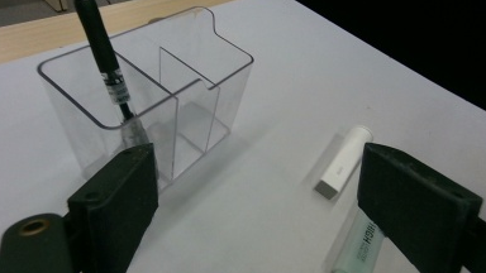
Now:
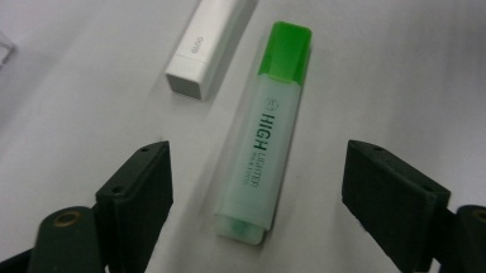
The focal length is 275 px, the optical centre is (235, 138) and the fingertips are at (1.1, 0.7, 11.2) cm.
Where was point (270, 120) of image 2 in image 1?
[373, 228]
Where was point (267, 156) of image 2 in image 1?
[370, 247]
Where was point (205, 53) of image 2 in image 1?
[344, 177]
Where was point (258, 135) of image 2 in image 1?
[366, 234]
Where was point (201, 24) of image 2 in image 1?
[343, 159]
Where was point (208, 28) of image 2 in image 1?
[346, 163]
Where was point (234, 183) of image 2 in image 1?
[351, 256]
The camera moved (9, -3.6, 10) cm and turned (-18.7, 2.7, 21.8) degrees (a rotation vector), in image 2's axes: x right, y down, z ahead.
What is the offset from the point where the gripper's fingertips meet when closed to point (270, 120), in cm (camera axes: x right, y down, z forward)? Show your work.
Same point in image 1: (373, 228)
Lens distortion: small
Corrected for the turn = (373, 228) rotated by (18.7, -2.7, -21.8) degrees = (361, 84)
Parallax in x = 361 − 270 = 91 px
Pixels from centre = 361 − 235 = 126 px
Depth = (focal length × move right − pixels from centre × move ahead) ÷ parallax = (275 × 9 − 126 × 10) ÷ 91 = (2475 − 1260) ÷ 91 = 1215 ÷ 91 = 13.4 cm
Right of the camera = (x − centre x) × depth ÷ focal length = (270 − 235) × 13.4 ÷ 275 = 1.7 cm
Down from the camera = (y − centre y) × depth ÷ focal length = (120 − 138) × 13.4 ÷ 275 = -0.9 cm
Offset = (right, down, depth) − fingertips = (1.7, -0.9, 13.4) − (1.1, 0.7, 11.2) = (0.6, -1.6, 2.2) cm
Is that point where the fingertips would close? no
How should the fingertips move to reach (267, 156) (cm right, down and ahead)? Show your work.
Same point in image 1: (370, 247)
Lens distortion: small
Corrected for the turn = (370, 247) rotated by (18.7, -2.7, -21.8) degrees = (362, 102)
Parallax in x = 362 − 267 = 95 px
Pixels from centre = 362 − 235 = 127 px
Depth = (focal length × move right − pixels from centre × move ahead) ÷ parallax = (275 × 9 − 127 × 10) ÷ 95 = (2475 − 1270) ÷ 95 = 1205 ÷ 95 = 12.7 cm
Right of the camera = (x − centre x) × depth ÷ focal length = (267 − 235) × 12.7 ÷ 275 = 1.5 cm
Down from the camera = (y − centre y) × depth ÷ focal length = (156 − 138) × 12.7 ÷ 275 = 0.8 cm
Offset = (right, down, depth) − fingertips = (1.5, 0.8, 12.7) − (1.1, 0.7, 11.2) = (0.4, 0.1, 1.5) cm
Is that point where the fingertips would close? maybe
